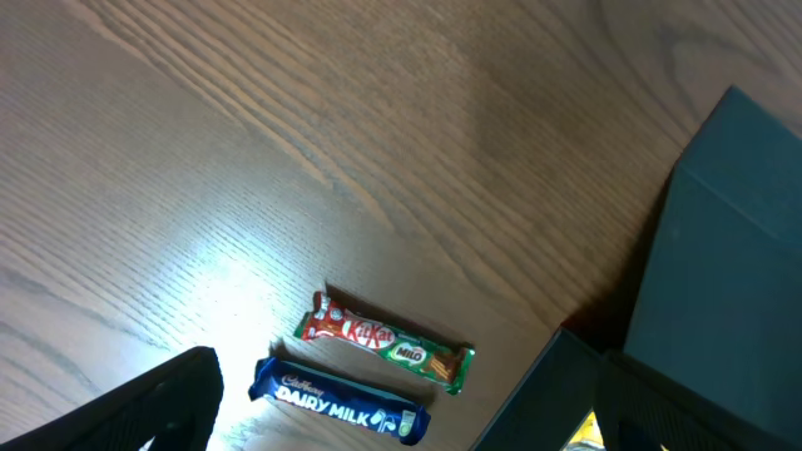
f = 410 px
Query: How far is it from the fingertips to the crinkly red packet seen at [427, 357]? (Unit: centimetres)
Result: 23.2 centimetres
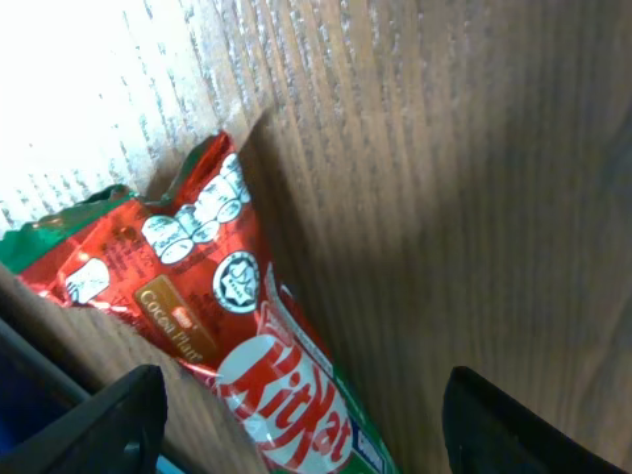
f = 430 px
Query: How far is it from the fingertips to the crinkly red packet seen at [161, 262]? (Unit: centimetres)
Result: 4.7 centimetres
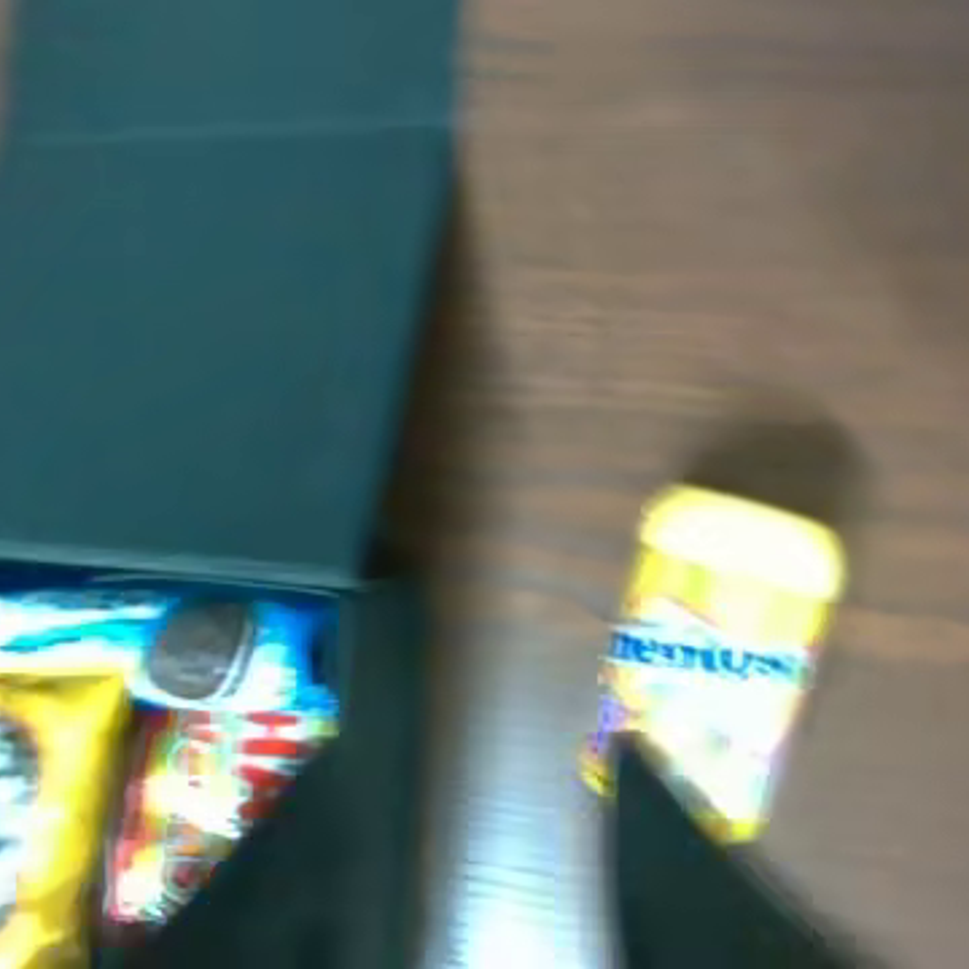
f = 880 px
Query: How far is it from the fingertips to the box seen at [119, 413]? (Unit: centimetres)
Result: 21.8 centimetres
